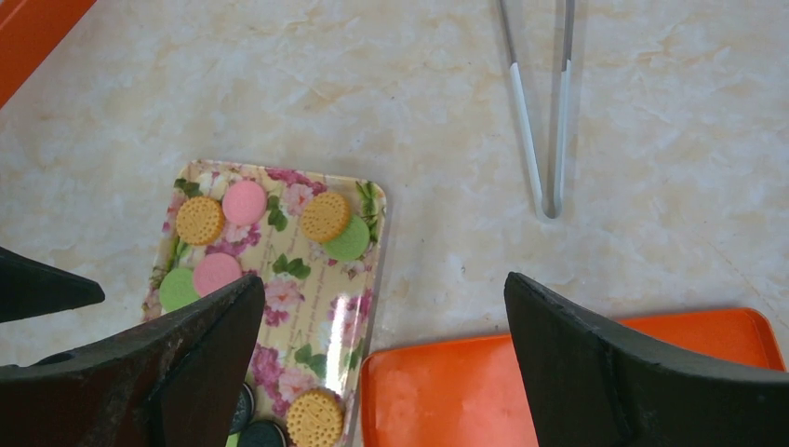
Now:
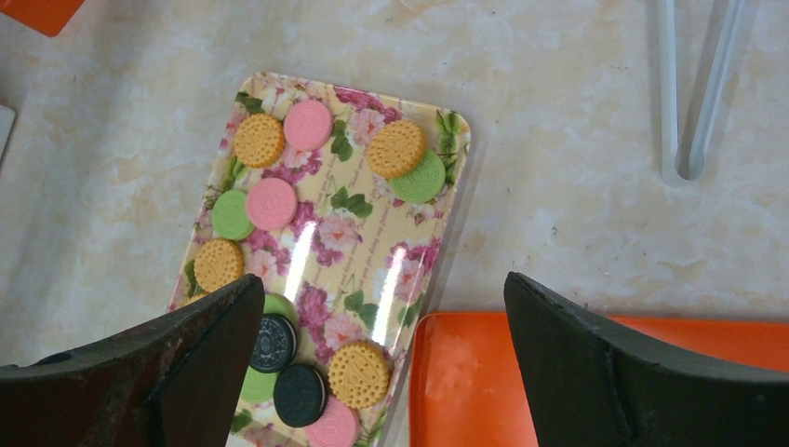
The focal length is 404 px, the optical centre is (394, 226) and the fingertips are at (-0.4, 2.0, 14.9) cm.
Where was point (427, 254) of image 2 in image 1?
[362, 303]
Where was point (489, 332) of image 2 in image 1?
[424, 363]
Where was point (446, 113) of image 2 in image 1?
[363, 182]
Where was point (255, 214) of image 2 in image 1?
[203, 288]
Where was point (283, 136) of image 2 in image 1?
[222, 214]
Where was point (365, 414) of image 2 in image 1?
out of view
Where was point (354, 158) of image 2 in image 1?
[289, 228]
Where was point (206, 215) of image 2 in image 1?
[153, 295]
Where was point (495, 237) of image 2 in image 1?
[417, 281]
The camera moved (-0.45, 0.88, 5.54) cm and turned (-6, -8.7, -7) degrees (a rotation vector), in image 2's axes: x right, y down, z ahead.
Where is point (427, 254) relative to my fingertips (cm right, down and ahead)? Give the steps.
In image 1: (362, 303)
Lens distortion: small
With the camera's turn undone = (362, 303) rotated by (6, 8.7, 7) degrees = (417, 259)
Shift in x = 417 - 427 = -10 px
Pixels from centre = 417 - 394 = 23 px
Depth = (focal length * move right - pixels from centre * move ahead) / shift = (404 * (-0.45) - 23 * 5.54) / (-10) = (-181.8 - 127.42) / (-10) = -309.22 / (-10) = 30.9 cm
Right of the camera = (x - centre x) * depth / focal length = (427 - 394) * 30.9 / 404 = 2.5 cm
Down from the camera = (y - centre y) * depth / focal length = (254 - 226) * 30.9 / 404 = 2.1 cm
Offset = (right, down, depth) - fingertips = (2.5, 2.1, 30.9) - (-0.4, 2.0, 14.9) = (2.9, 0.1, 16.0) cm
Between the fingers? no
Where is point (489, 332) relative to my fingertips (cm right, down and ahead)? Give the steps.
In image 1: (424, 363)
Lens distortion: small, but the shift is too small to rely on once the turn is undone
Estimated depth ~ 29.2 cm
Right of the camera = (x - centre x) * depth / focal length = (489 - 394) * 29.2 / 404 = 6.9 cm
Down from the camera = (y - centre y) * depth / focal length = (332 - 226) * 29.2 / 404 = 7.7 cm
Offset = (right, down, depth) - fingertips = (6.9, 7.7, 29.2) - (-0.4, 2.0, 14.9) = (7.3, 5.7, 14.3) cm
Between the fingers? no
